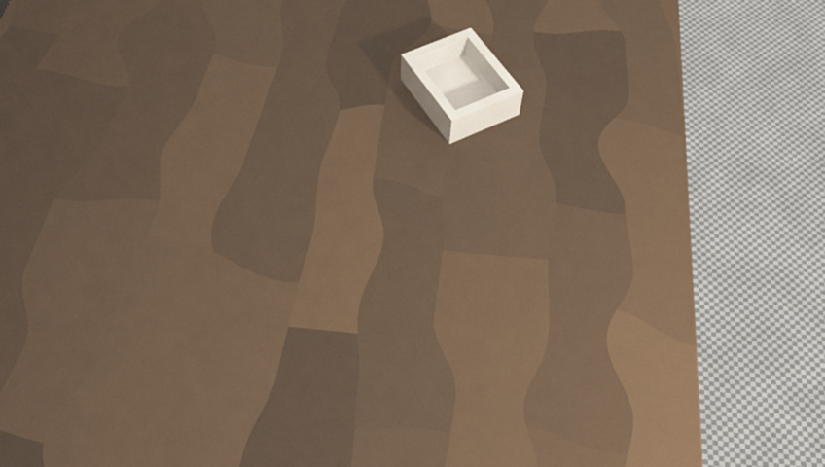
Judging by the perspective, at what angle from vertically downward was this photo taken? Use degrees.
34
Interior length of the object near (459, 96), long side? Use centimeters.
6.3
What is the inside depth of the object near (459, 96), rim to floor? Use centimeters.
2.0
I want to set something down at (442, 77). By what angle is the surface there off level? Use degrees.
0
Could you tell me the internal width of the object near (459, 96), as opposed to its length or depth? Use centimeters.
5.0
